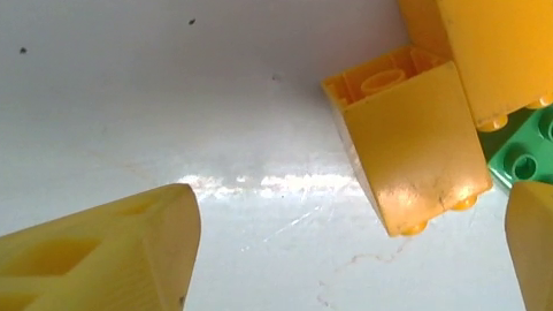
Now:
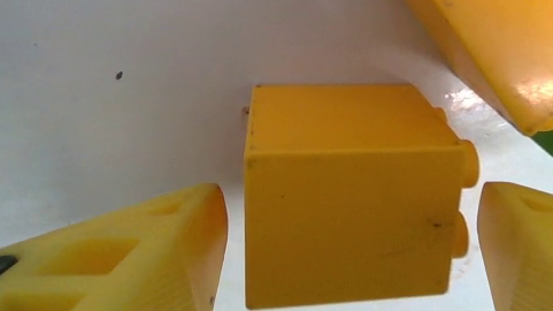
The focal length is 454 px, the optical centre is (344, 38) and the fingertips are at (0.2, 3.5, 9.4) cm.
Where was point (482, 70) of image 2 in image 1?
[458, 71]
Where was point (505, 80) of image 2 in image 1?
[471, 81]
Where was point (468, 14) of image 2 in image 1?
[459, 32]
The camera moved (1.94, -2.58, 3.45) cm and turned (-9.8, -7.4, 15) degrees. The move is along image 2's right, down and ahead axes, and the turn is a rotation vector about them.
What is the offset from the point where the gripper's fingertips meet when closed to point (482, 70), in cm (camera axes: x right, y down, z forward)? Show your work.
Same point in image 1: (458, 71)
Lens distortion: small
Corrected for the turn = (458, 71) rotated by (9.8, 7.4, -15) degrees = (518, -47)
Shift in y = -47 − 70 = -117 px
Pixels from centre = -47 − 38 = -85 px
Depth = (focal length × move down − pixels from centre × move ahead) ÷ shift = (454 × (-2.58) − (-85) × 3.45) ÷ (-117) = (-1171.32 − (-293.25)) ÷ (-117) = -878.07 ÷ (-117) = 7.5 cm
Right of the camera = (x − centre x) × depth ÷ focal length = (482 − 344) × 7.5 ÷ 454 = 2.3 cm
Down from the camera = (y − centre y) × depth ÷ focal length = (70 − 38) × 7.5 ÷ 454 = 0.5 cm
From the fingertips = (right, down, depth) − fingertips = (2.3, 0.5, 7.5) − (0.2, 3.5, 9.4) = (2.1, -3.0, -1.9) cm
Between the fingers? no
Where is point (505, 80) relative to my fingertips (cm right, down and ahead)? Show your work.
Same point in image 1: (471, 81)
Lens distortion: small
Corrected for the turn = (471, 81) rotated by (9.8, 7.4, -15) degrees = (534, -40)
Shift in y = -40 − 80 = -120 px
Pixels from centre = -40 − 38 = -78 px
Depth = (focal length × move down − pixels from centre × move ahead) ÷ shift = (454 × (-2.58) − (-78) × 3.45) ÷ (-120) = (-1171.32 − (-269.1)) ÷ (-120) = -902.22 ÷ (-120) = 7.5 cm
Right of the camera = (x − centre x) × depth ÷ focal length = (505 − 344) × 7.5 ÷ 454 = 2.7 cm
Down from the camera = (y − centre y) × depth ÷ focal length = (80 − 38) × 7.5 ÷ 454 = 0.7 cm
From the fingertips = (right, down, depth) − fingertips = (2.7, 0.7, 7.5) − (0.2, 3.5, 9.4) = (2.5, -2.8, -1.9) cm
Between the fingers? no
